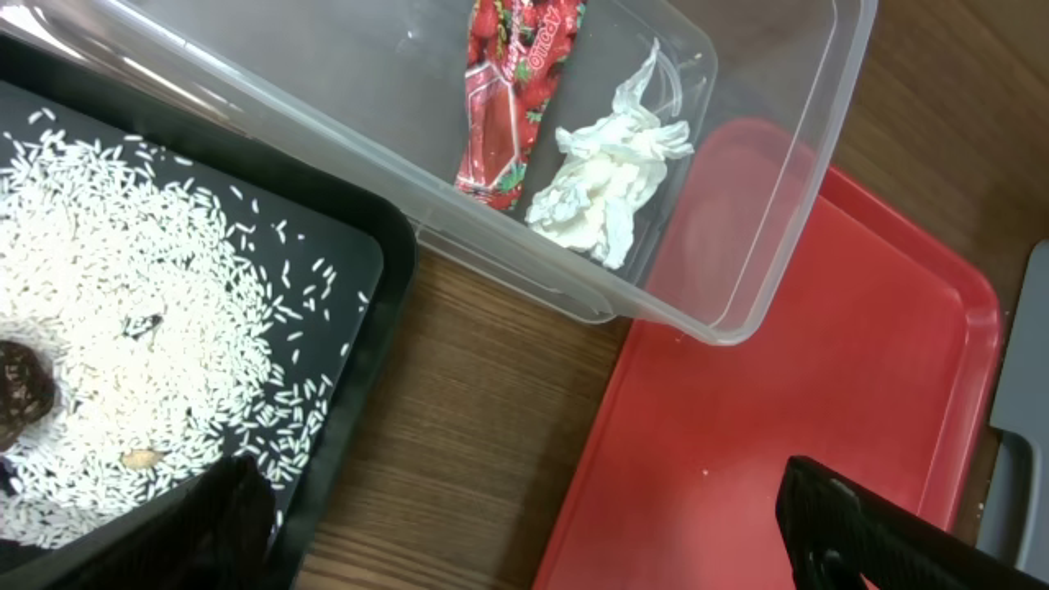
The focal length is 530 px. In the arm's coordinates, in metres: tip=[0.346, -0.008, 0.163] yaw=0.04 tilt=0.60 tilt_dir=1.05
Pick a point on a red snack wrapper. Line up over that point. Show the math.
Red snack wrapper: at (522, 30)
Where the gripper would land: (400, 377)
Offset right in the image ~ 0.053 m
Offset up in the image ~ 0.174 m
Image right, in the arm's axes = (cos(yaw), sin(yaw)) = (cos(0.04), sin(0.04)) = (0.999, 0.040)
Image up, in the arm's axes = (-sin(yaw), cos(yaw)) = (-0.040, 0.999)
Move = offset right * image right + offset up * image up = 0.053 * (0.999, 0.040) + 0.174 * (-0.040, 0.999) = (0.046, 0.176) m
Target = tip + move = (0.346, -0.008) + (0.046, 0.176) = (0.392, 0.168) m
Distance to move = sqrt(0.046**2 + 0.176**2) = 0.182 m
Lined up to begin with (within 0.02 m)? 0.182 >= 0.02, so no
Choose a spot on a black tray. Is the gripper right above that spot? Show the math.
Black tray: at (82, 90)
Where the gripper would land: (400, 377)
Offset right in the image ~ -0.122 m
Offset up in the image ~ 0.112 m
Image right, in the arm's axes = (cos(yaw), sin(yaw)) = (cos(0.04), sin(0.04)) = (0.999, 0.040)
Image up, in the arm's axes = (-sin(yaw), cos(yaw)) = (-0.040, 0.999)
Move = offset right * image right + offset up * image up = -0.122 * (0.999, 0.040) + 0.112 * (-0.040, 0.999) = (-0.126, 0.107) m
Target = tip + move = (0.346, -0.008) + (-0.126, 0.107) = (0.220, 0.099) m
Distance to move = sqrt((-0.126)**2 + 0.107**2) = 0.165 m
Lined up (within 0.02 m)? 0.165 >= 0.02, so no
